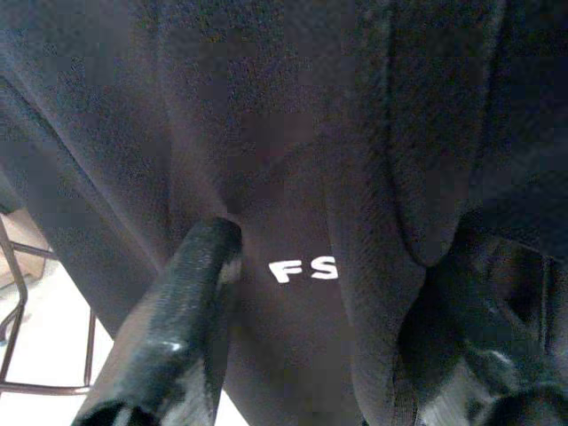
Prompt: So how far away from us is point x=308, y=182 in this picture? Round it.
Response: Approx. 9 cm

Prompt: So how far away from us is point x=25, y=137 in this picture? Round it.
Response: Approx. 11 cm

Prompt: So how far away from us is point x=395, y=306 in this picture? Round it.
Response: Approx. 7 cm

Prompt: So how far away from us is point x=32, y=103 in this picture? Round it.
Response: Approx. 10 cm

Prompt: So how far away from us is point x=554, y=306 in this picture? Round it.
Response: Approx. 11 cm

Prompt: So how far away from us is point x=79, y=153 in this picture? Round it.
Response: Approx. 10 cm

